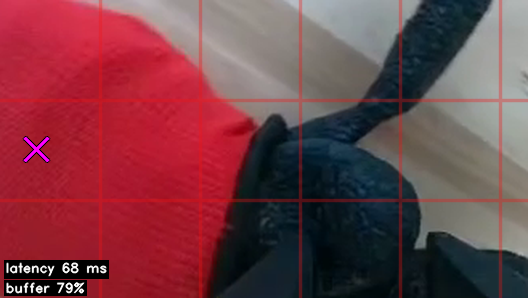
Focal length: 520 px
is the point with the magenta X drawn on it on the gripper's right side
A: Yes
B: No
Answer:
B
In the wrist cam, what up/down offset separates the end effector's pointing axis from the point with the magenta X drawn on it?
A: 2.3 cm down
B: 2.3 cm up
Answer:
B
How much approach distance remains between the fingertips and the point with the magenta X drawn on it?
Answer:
0.6 cm
